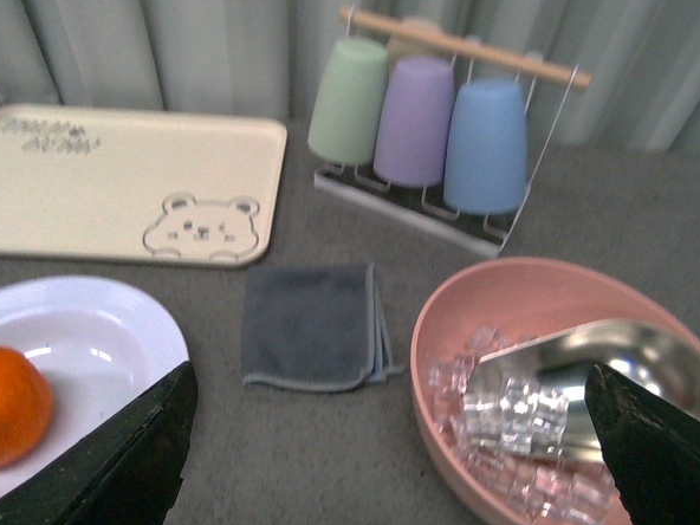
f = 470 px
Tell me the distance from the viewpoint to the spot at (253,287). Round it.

17 inches

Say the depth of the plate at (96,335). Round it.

15 inches

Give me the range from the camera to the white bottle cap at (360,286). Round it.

Not in this picture

